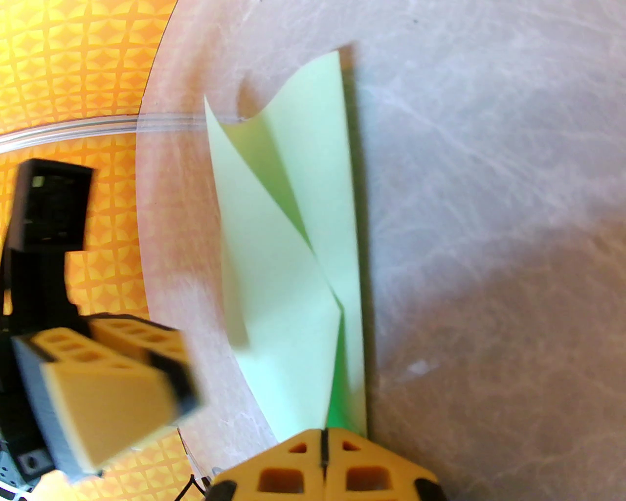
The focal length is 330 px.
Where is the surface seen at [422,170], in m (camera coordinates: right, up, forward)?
(0.021, 0.020, 0.062)

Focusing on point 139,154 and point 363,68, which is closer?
point 363,68

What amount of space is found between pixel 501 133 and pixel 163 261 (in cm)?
35.1

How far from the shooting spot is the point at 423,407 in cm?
7.0

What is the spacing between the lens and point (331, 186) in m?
0.08

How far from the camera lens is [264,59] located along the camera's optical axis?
10.8cm

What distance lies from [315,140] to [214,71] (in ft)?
0.40

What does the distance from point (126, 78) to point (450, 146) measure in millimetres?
648

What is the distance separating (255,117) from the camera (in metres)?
0.11

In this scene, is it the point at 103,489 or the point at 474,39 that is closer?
the point at 474,39

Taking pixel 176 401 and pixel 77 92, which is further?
pixel 77 92

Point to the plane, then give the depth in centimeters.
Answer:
[293, 294], 10.1 centimeters

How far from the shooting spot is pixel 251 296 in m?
0.12

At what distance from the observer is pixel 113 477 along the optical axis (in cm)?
53.4

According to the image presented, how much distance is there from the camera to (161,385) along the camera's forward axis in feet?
0.25

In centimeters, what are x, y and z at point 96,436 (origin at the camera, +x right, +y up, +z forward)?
(-6.2, -4.7, 6.5)

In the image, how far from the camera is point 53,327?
11.6 centimetres

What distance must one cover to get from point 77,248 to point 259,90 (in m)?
0.11
